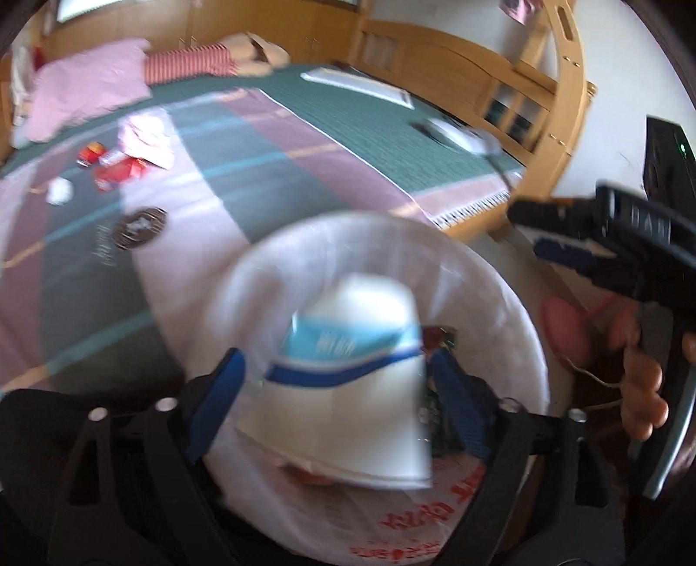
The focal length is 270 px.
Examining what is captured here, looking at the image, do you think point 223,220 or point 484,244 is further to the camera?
point 484,244

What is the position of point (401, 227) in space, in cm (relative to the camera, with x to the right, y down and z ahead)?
(6.1, -5.0, 24.7)

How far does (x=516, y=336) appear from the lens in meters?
0.208

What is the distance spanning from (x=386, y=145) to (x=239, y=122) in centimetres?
35.1

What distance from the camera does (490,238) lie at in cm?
117.6

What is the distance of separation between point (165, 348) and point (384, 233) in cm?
23.4

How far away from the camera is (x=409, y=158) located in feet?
1.867

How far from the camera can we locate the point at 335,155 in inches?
18.86

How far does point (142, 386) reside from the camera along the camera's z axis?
0.175m

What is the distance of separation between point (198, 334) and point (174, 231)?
19.0 cm

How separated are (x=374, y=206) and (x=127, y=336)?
37.0 centimetres

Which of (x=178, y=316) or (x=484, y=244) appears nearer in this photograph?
(x=178, y=316)

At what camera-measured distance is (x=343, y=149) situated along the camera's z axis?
0.503 m

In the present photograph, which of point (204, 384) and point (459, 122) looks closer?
point (204, 384)

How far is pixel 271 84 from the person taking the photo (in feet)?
2.606

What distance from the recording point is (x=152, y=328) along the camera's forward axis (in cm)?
20.9

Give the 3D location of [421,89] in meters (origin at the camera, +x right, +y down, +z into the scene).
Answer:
(0.469, -1.060, 1.159)

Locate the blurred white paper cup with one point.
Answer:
[348, 392]
